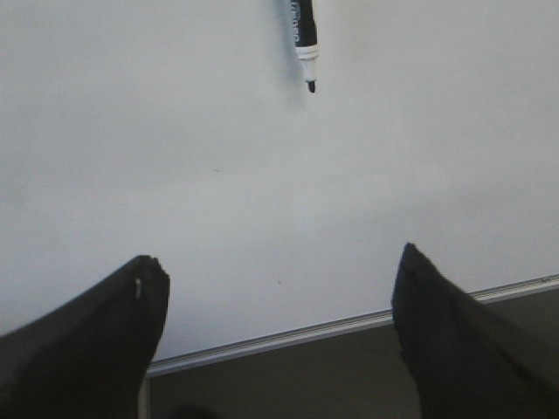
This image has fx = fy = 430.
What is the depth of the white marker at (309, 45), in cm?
27.4
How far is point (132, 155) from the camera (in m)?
0.300
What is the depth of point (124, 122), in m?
0.289
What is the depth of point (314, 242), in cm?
35.8
